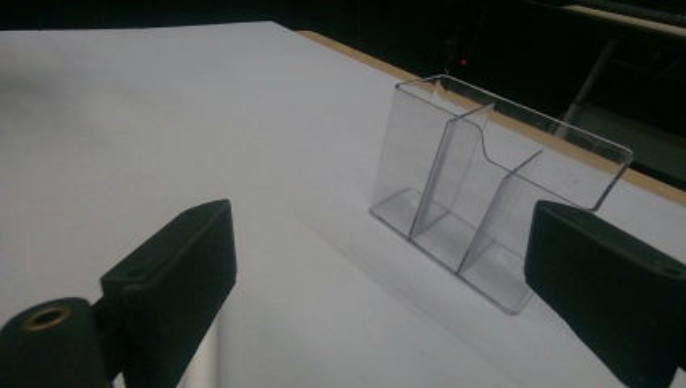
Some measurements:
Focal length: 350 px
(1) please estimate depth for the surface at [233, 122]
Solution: 36.7 centimeters
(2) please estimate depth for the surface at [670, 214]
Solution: 34.9 centimeters
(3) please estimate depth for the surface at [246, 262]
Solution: 22.0 centimeters
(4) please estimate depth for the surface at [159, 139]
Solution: 31.9 centimeters
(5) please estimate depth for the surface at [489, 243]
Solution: 20.9 centimeters
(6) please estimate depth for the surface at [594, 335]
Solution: 7.4 centimeters
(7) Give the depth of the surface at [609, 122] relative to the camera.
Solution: 148.5 centimeters
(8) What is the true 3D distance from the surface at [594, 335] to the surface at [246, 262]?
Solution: 18.5 centimeters
